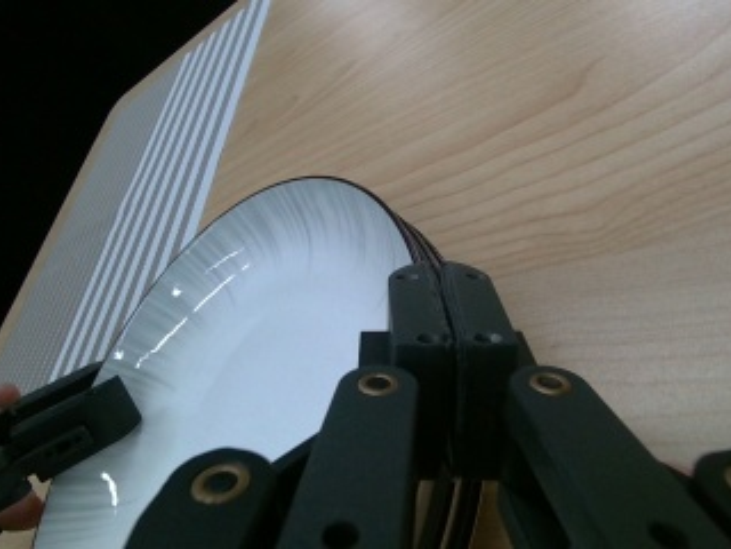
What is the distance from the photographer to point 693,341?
0.121 metres

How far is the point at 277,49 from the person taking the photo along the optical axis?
397mm

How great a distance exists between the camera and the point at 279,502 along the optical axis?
0.059 meters

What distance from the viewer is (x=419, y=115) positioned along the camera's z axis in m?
0.238

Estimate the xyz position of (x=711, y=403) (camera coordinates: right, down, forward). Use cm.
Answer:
(8.2, 3.1, 11.3)

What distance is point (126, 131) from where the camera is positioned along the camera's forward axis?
58.6 centimetres

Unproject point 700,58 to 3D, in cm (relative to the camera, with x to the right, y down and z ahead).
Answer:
(10.9, -7.1, 15.5)

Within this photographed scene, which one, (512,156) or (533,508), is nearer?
(533,508)

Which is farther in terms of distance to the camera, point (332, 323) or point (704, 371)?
point (332, 323)

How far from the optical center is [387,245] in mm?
173

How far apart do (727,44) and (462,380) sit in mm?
153

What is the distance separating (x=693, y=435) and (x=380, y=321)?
9.7cm

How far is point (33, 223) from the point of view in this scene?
1193 millimetres

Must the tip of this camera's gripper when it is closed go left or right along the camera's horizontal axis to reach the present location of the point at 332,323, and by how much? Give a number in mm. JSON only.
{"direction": "left", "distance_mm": 28}

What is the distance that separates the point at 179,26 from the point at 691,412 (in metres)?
1.526

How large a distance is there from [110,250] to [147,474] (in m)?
0.284

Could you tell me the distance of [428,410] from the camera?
81 millimetres

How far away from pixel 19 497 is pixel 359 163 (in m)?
0.192

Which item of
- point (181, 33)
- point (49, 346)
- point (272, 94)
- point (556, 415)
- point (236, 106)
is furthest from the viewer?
point (181, 33)

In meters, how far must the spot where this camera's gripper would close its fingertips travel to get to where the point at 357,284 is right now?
0.076

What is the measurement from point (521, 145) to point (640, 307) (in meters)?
0.082

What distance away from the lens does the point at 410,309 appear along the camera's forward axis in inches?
3.50

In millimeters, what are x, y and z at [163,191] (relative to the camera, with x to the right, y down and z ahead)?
(-165, -68, 415)

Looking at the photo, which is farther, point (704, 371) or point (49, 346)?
point (49, 346)

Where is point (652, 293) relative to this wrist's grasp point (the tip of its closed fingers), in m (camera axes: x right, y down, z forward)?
(0.064, -0.003, 0.021)

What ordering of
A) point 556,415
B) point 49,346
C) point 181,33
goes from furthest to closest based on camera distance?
point 181,33 → point 49,346 → point 556,415

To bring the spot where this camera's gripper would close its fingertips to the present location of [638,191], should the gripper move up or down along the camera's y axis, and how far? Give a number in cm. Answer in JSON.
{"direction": "up", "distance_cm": 3.4}
